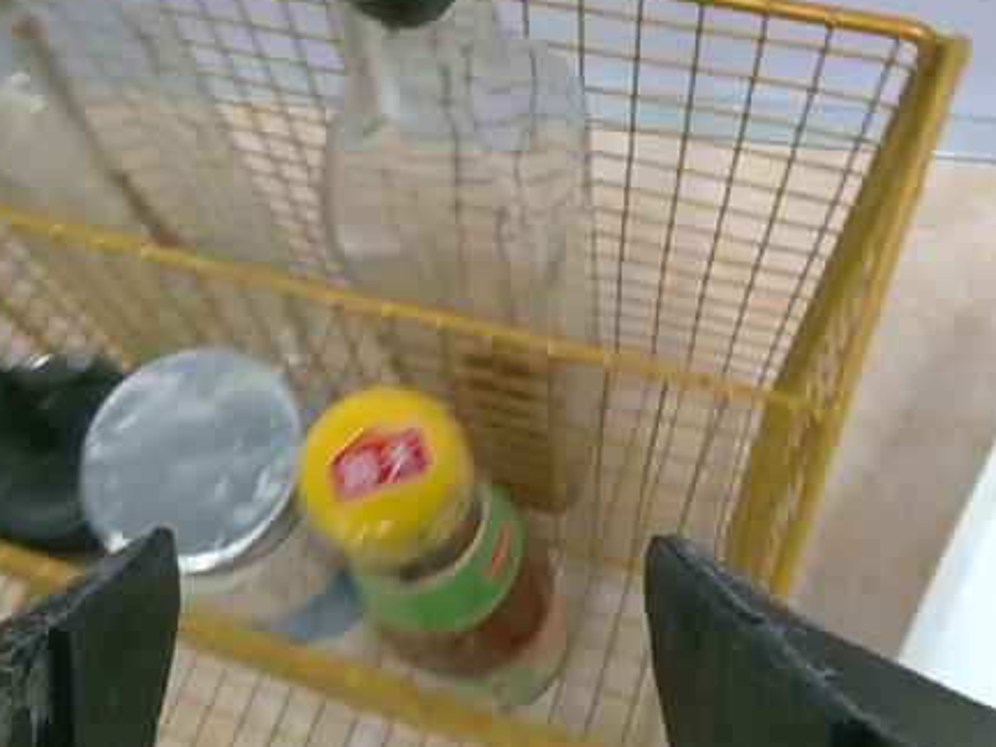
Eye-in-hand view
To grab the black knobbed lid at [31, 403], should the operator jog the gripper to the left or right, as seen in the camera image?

Left

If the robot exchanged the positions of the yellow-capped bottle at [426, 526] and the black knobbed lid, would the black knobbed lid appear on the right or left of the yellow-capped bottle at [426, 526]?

Right

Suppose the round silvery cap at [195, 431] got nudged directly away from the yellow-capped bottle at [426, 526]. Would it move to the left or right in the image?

Left

